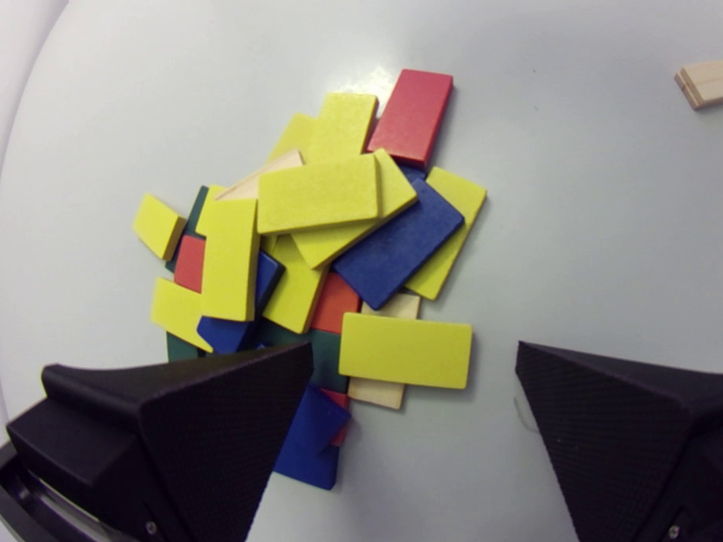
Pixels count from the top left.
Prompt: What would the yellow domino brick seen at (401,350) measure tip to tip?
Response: 4.2 centimeters

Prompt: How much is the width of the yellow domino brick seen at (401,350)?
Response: 2.1 centimeters

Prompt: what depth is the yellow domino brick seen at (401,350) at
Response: 11.2 centimeters

